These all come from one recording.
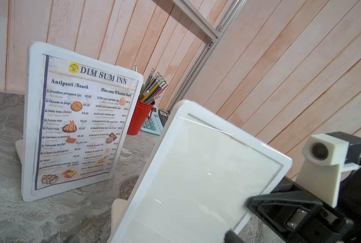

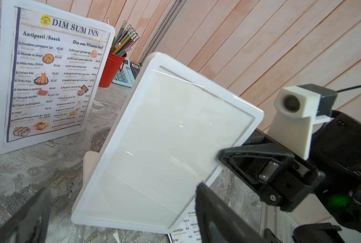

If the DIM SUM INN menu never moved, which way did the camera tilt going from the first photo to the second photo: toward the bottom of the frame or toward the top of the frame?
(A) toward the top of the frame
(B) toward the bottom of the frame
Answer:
B
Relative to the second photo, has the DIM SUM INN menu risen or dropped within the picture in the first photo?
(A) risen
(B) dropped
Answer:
B
